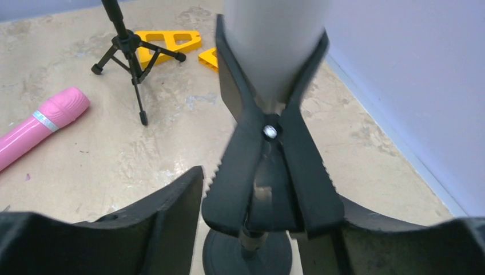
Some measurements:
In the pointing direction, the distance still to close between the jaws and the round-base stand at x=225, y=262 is 13 millimetres.
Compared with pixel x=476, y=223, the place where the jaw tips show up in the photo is higher.
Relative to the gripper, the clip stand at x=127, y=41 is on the left.
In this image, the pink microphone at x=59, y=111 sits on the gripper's left.
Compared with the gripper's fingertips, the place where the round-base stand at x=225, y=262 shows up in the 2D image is lower.
